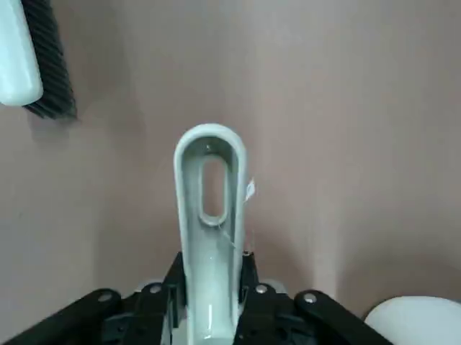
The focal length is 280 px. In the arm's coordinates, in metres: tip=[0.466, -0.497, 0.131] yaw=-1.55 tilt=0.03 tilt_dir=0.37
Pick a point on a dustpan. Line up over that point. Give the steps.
Dustpan: at (210, 273)
Where the gripper would land: (216, 266)
Error right in the picture ≈ -0.002 m
Error up in the picture ≈ 0.002 m
Picture right, in the arm's axes = (cos(yaw), sin(yaw)) = (cos(-1.55), sin(-1.55)) = (0.021, -1.000)
Picture up, in the arm's axes = (-sin(yaw), cos(yaw)) = (1.000, 0.021)
Move = error right × picture right + error up × picture up = -0.002 × (0.021, -1.000) + 0.002 × (1.000, 0.021) = (0.002, 0.002) m
Target = tip + move = (0.466, -0.497) + (0.002, 0.002) = (0.468, -0.495) m
Distance to move = √(0.002² + 0.002²) = 0.003 m
Lined up before the move (within 0.02 m)? 0.003 < 0.02, so yes
